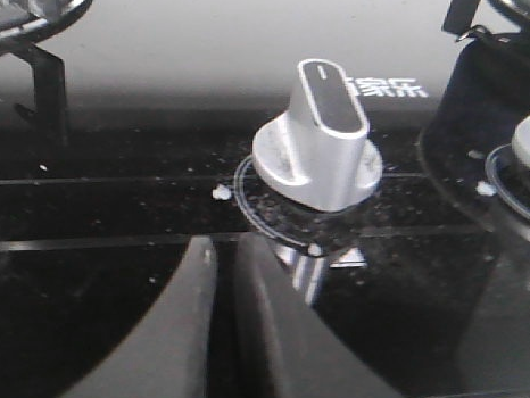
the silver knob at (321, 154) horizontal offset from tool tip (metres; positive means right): 0.028
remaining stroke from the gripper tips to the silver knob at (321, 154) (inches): 2.1
